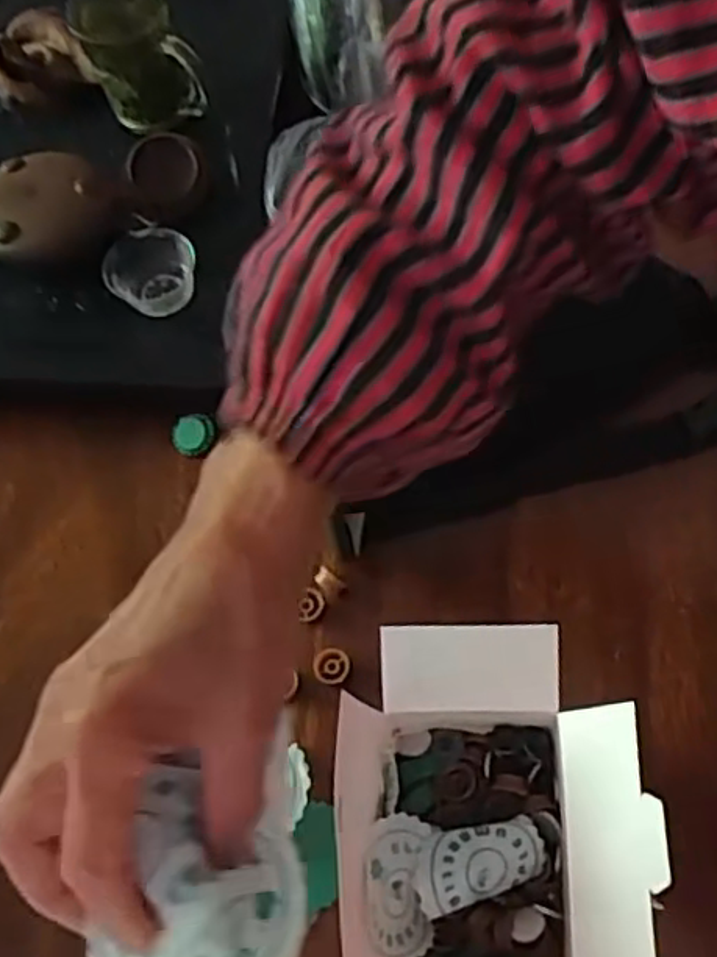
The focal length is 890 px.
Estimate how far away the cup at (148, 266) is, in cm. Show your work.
Edge pixels: (101, 273), (196, 273)
Real span: about 6.4 cm
Span in pixels = 196 - 101 = 95 px
Distance from the camera = focal length * real span / span in pixels = 890 * 6.4 / 95 = 60.0 cm
